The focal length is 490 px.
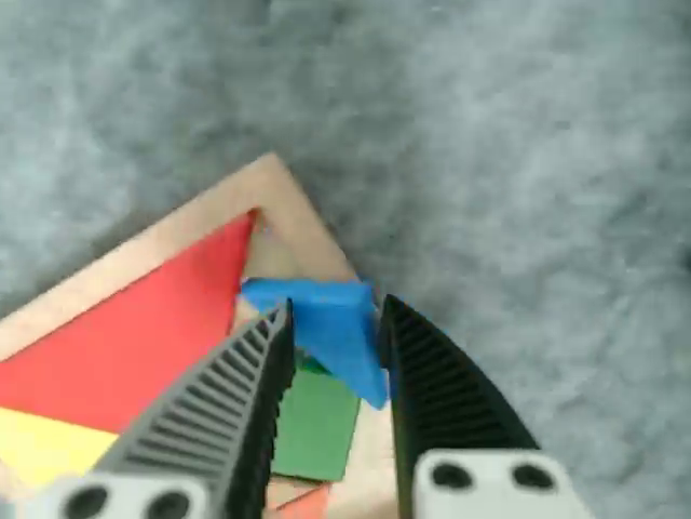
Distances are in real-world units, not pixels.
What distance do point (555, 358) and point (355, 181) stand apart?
0.073 m

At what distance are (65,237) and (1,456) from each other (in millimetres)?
72

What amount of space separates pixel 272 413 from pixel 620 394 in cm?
9.7

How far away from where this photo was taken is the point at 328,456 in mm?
140

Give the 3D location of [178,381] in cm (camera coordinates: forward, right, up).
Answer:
(9.5, -3.2, -2.2)

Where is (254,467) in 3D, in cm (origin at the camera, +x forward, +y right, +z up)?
(8.9, -1.6, -3.7)

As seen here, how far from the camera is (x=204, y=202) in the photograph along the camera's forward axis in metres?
0.119

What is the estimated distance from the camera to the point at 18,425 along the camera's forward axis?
139 mm

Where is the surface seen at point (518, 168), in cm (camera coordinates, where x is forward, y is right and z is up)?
(11.8, 4.2, 2.3)

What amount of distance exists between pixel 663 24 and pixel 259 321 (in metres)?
0.113

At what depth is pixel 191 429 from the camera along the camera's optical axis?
0.085 meters

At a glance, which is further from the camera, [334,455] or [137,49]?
[334,455]

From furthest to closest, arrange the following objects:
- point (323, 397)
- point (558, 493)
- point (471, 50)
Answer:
point (323, 397)
point (471, 50)
point (558, 493)

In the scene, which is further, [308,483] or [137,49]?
[308,483]

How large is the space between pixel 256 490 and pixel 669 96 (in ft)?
0.407

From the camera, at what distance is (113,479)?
2.82 inches

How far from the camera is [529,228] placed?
12.2 centimetres

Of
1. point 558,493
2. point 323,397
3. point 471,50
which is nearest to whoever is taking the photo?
point 558,493

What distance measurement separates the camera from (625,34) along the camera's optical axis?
0.358ft

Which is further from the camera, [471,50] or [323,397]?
[323,397]

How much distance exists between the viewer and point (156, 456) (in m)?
0.079

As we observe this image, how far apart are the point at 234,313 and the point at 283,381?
0.087 ft

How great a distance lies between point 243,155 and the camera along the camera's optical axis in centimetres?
11.9
